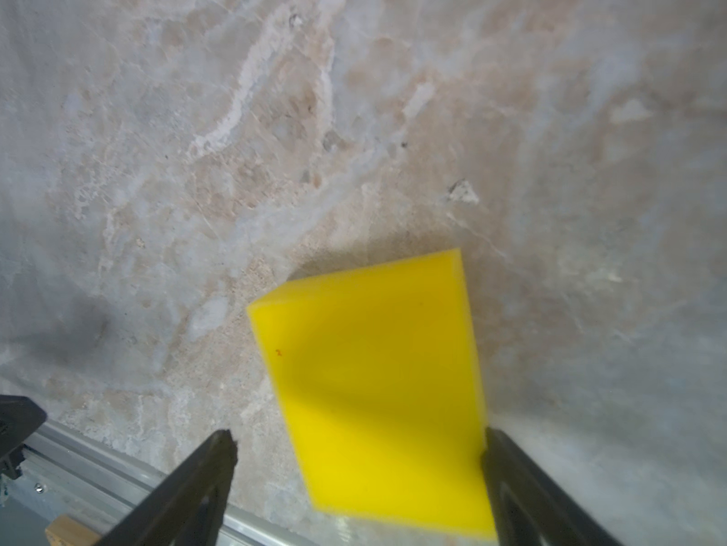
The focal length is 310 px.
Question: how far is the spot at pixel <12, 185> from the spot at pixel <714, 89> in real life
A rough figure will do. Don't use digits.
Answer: Three hundred five millimetres

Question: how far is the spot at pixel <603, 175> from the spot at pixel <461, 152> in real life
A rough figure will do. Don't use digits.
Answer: Thirty-eight millimetres

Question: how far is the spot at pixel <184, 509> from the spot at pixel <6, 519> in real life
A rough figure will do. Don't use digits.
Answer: Five hundred thirty-six millimetres

